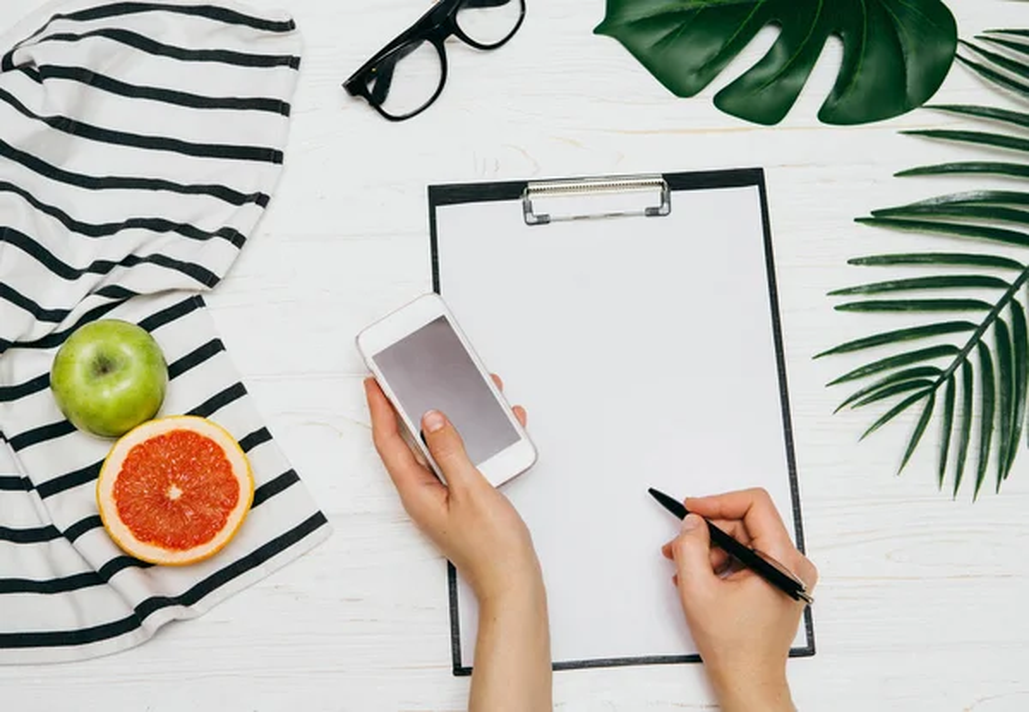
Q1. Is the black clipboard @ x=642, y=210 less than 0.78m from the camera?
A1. no

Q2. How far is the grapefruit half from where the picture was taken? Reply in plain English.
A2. Somewhere near 0.915m.

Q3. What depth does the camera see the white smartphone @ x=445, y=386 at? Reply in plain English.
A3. Roughly 0.934m.

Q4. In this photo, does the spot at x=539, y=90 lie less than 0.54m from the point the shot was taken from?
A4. no

